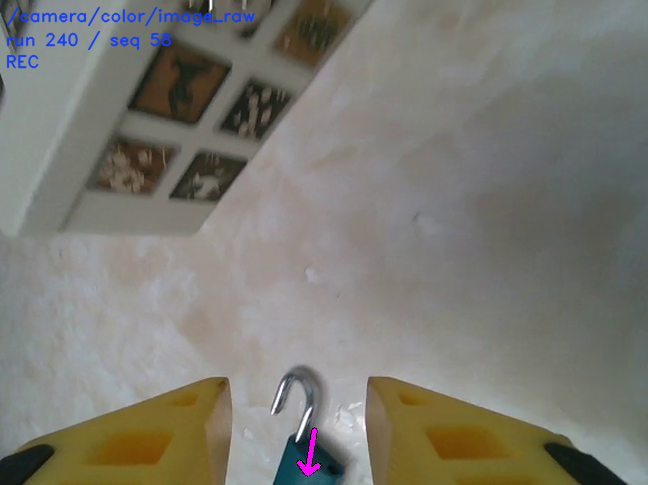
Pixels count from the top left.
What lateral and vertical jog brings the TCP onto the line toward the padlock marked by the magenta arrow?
Go 0 centimetres right and 8 centimetres down.
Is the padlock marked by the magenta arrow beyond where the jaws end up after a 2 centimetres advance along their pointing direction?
Yes.
